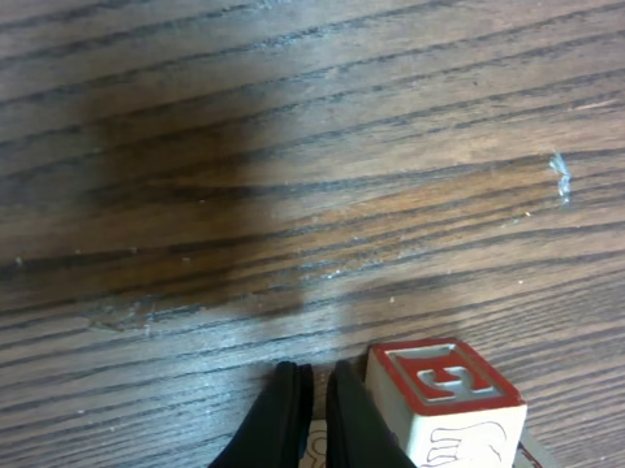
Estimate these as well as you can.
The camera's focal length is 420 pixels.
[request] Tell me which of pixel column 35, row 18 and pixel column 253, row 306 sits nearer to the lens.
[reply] pixel column 35, row 18
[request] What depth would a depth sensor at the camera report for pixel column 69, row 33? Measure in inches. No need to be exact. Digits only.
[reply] 3
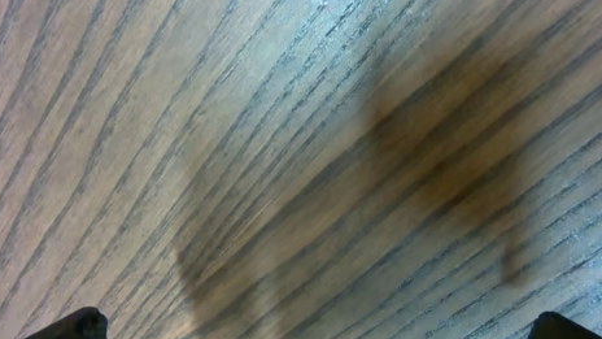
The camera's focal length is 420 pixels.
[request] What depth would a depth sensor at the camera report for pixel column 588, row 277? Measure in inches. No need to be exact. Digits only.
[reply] 4
